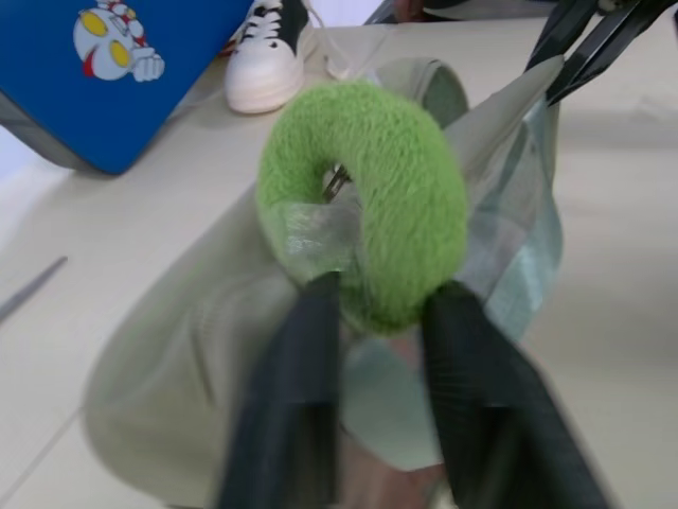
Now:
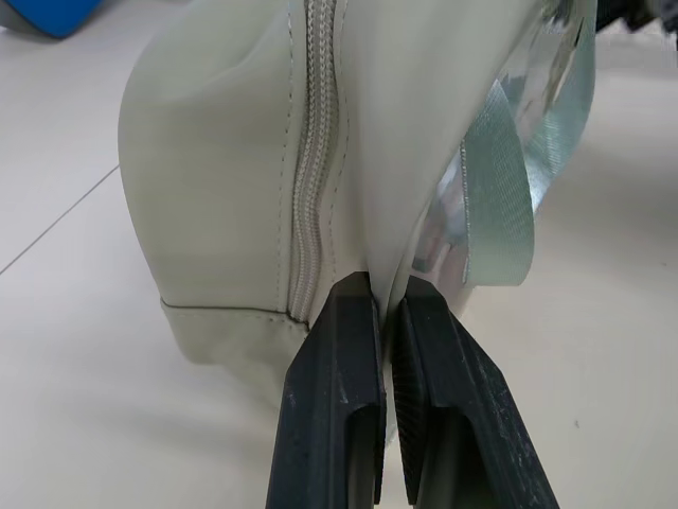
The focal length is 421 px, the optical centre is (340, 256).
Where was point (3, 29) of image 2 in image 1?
[72, 171]
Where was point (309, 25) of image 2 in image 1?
moved
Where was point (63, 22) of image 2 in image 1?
[117, 161]
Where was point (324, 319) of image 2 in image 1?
on the gripper
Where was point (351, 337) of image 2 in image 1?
on the gripper
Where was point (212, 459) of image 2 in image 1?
out of view
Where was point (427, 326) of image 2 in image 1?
on the gripper
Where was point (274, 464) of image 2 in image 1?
on the gripper
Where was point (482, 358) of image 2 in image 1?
on the gripper
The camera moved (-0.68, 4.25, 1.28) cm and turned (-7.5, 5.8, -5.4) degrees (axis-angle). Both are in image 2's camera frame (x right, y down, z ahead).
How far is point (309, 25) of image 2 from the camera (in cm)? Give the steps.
Same point in image 1: it moved, so can't triangulate
Depth: about 8.8 cm
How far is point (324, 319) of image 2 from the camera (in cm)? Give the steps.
Same point in image 1: it moves with the camera, so can't triangulate
Depth: about 7.4 cm
